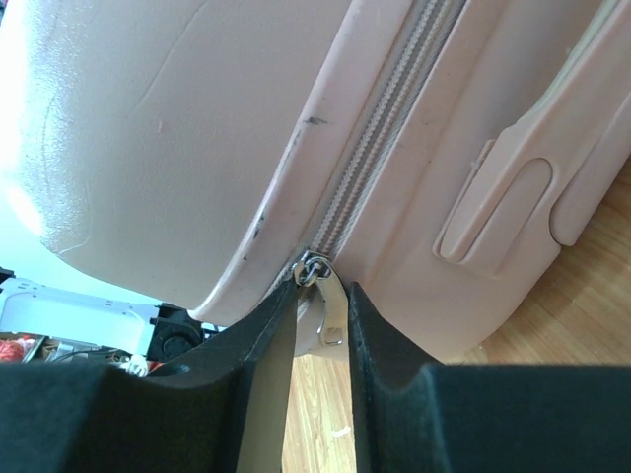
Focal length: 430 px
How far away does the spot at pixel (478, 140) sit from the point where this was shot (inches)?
5.3 inches
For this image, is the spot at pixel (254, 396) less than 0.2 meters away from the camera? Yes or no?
yes
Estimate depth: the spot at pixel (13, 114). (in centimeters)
13.5 centimeters
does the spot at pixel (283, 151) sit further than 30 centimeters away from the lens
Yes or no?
no
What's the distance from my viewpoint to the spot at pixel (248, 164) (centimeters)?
13.1 centimeters
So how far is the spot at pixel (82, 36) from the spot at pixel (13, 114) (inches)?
1.5 inches
